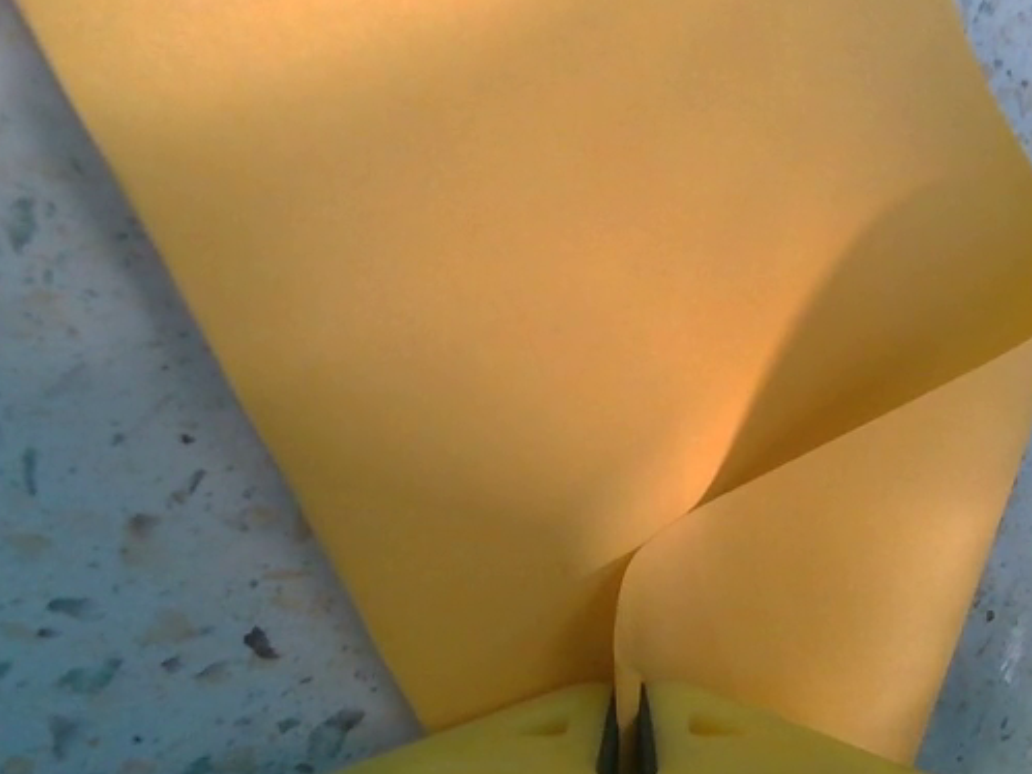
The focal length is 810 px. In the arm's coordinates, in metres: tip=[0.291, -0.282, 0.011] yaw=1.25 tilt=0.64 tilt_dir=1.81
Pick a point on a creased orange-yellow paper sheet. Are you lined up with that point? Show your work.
Creased orange-yellow paper sheet: pixel (627, 270)
Going straight down, the gripper lands at: (621, 716)
Offset right in the picture ~ 0.000 m
Offset up in the picture ~ 0.052 m
Picture right, in the arm's axes = (cos(yaw), sin(yaw)) = (cos(1.25), sin(1.25)) = (0.315, 0.949)
Picture up, in the arm's axes = (-sin(yaw), cos(yaw)) = (-0.949, 0.315)
Move = offset right * picture right + offset up * picture up = 0.000 * (0.315, 0.949) + 0.052 * (-0.949, 0.315) = (-0.049, 0.016) m
New position = tip + move = (0.291, -0.282) + (-0.049, 0.016) = (0.242, -0.266) m
Distance to move = sqrt((-0.049)**2 + 0.016**2) = 0.052 m
Lined up (within 0.02 m)? 0.052 >= 0.02, so no
